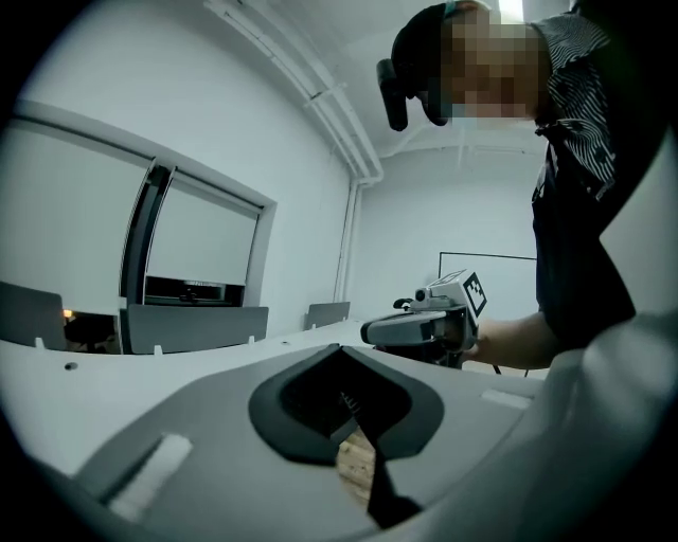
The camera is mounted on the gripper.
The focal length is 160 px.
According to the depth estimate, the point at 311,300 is 1.65 m from the camera.
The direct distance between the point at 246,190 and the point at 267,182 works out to 0.18 m.
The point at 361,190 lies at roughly 2.37 m from the camera.
